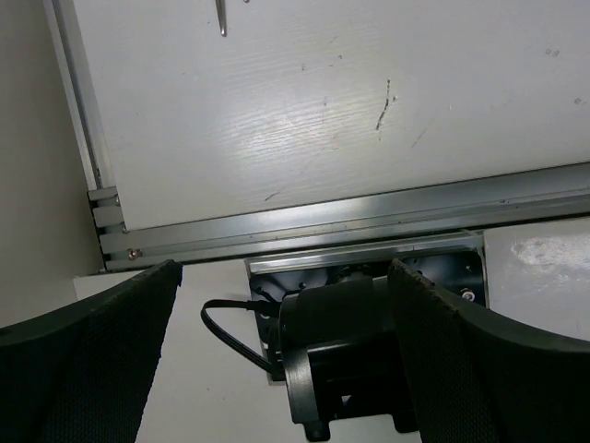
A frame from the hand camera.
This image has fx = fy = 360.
The point at column 21, row 78 and the point at column 563, row 313: which one is nearer to the camera?
The point at column 563, row 313
Tell me which of the point at column 121, row 102 and the point at column 412, row 47 sits nearer to the lens.
The point at column 412, row 47
Camera-to-point at column 224, row 143 range?
Approx. 32.6 cm
how far is the point at column 412, row 47 from the point at column 455, row 372 in real life
Approx. 26.6 cm
Need depth of the point at column 455, row 372 from the camera.
Approx. 8.4 cm
Give me the range from the camera to the point at column 252, row 89.
Approx. 31.2 cm
Measure the point at column 563, row 313 to the point at column 121, row 102, straight line.
Approx. 42.6 cm
